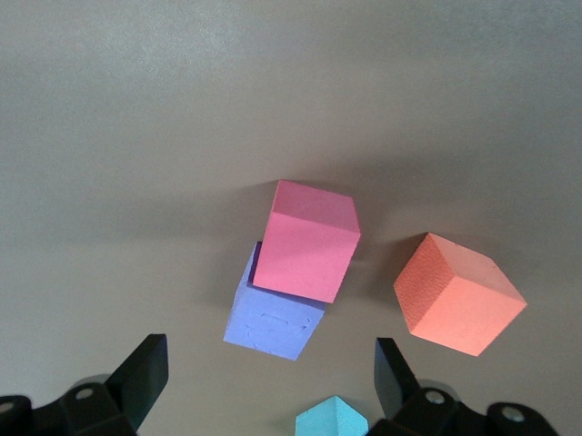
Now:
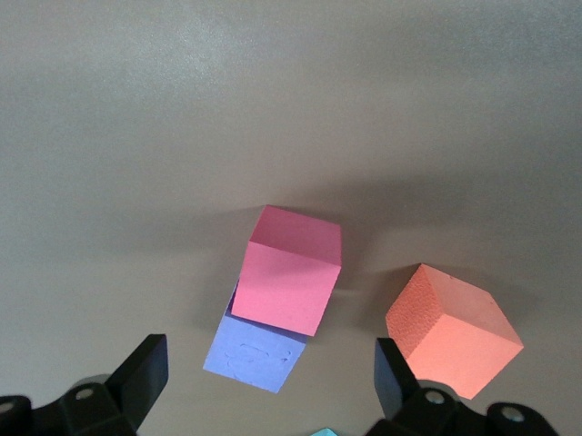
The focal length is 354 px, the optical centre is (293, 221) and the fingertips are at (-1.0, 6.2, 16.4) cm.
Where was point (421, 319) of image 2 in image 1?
[432, 283]
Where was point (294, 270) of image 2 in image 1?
[314, 239]
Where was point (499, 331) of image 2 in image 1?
[505, 291]
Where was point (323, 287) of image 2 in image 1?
[343, 254]
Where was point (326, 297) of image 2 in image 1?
[346, 264]
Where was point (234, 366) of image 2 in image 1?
[254, 336]
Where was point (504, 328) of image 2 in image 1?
[508, 288]
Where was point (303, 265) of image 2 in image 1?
[323, 234]
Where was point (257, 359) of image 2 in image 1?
[277, 328]
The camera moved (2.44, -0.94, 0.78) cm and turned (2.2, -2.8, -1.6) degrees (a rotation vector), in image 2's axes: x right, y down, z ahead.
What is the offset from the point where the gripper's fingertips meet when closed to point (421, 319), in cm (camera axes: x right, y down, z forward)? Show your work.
In image 1: (432, 283)
Lens distortion: small
Corrected for the turn = (432, 283) rotated by (-2.2, 2.8, 1.6) degrees = (452, 303)
Parallax in x = 452 - 421 = 31 px
Pixels from centre = 452 - 293 = 159 px
Depth = (focal length * move right - pixels from centre * move ahead) / parallax = (354 * 2.44 - 159 * 0.78) / 31 = (863.76 - 124.02) / 31 = 739.74 / 31 = 23.9 cm
Right of the camera = (x - centre x) * depth / focal length = (421 - 293) * 23.9 / 354 = 8.6 cm
Down from the camera = (y - centre y) * depth / focal length = (319 - 221) * 23.9 / 354 = 6.6 cm
Offset = (right, down, depth) - fingertips = (8.6, 6.6, 23.9) - (-1.0, 6.2, 16.4) = (9.6, 0.4, 7.5) cm
Between the fingers? no
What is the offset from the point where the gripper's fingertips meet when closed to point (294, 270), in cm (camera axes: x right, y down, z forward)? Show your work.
In image 1: (314, 239)
Lens distortion: small
Corrected for the turn = (314, 239) rotated by (-2.2, 2.8, 1.6) degrees = (331, 254)
Parallax in x = 331 - 294 = 37 px
Pixels from centre = 331 - 293 = 38 px
Depth = (focal length * move right - pixels from centre * move ahead) / parallax = (354 * 2.44 - 38 * 0.78) / 37 = (863.76 - 29.64) / 37 = 834.12 / 37 = 22.5 cm
Right of the camera = (x - centre x) * depth / focal length = (294 - 293) * 22.5 / 354 = 0.1 cm
Down from the camera = (y - centre y) * depth / focal length = (270 - 221) * 22.5 / 354 = 3.1 cm
Offset = (right, down, depth) - fingertips = (0.1, 3.1, 22.5) - (-1.0, 6.2, 16.4) = (1.1, -3.1, 6.1) cm
Between the fingers? no
